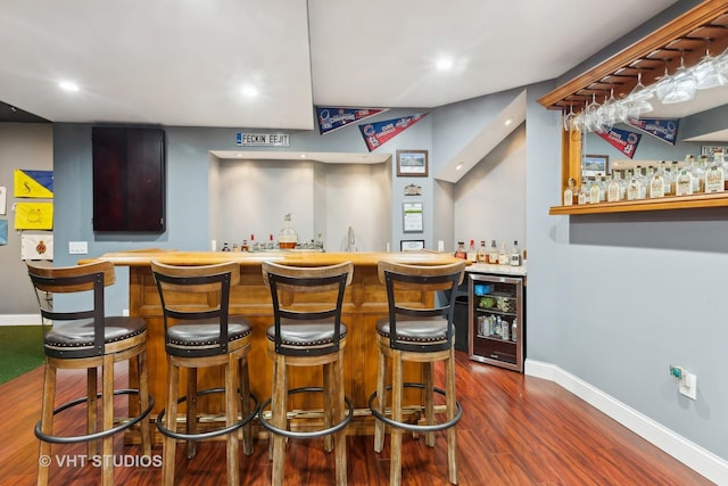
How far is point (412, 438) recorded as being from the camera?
2244 mm

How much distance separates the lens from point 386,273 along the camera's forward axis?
171 centimetres

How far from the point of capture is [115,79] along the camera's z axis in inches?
114

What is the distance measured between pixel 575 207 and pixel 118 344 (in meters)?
3.11

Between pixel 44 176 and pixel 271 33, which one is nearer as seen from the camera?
pixel 271 33

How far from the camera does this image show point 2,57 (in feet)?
8.23

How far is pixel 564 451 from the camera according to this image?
6.89 ft

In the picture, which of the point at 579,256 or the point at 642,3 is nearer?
the point at 642,3

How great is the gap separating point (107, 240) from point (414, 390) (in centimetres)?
396

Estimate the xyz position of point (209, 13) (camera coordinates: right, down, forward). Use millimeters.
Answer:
(-894, -1333, 2021)

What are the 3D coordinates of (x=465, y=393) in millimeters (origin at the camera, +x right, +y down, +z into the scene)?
(839, 1237, 2871)

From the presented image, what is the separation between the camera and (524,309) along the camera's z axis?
10.9 ft

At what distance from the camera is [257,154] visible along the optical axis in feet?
14.4

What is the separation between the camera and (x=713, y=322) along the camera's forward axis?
191 cm

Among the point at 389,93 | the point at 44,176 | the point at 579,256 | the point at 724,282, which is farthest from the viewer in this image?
the point at 44,176

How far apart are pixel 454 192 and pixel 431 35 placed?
7.80ft

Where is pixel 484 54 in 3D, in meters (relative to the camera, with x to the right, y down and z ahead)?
(0.94, -1.48, 2.73)

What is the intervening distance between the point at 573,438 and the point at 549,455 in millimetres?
309

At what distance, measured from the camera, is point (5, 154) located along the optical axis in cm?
482

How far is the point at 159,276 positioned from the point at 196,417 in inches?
36.6

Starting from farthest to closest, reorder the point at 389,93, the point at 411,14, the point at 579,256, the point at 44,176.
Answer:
the point at 44,176, the point at 389,93, the point at 579,256, the point at 411,14

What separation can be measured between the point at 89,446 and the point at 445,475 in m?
2.04
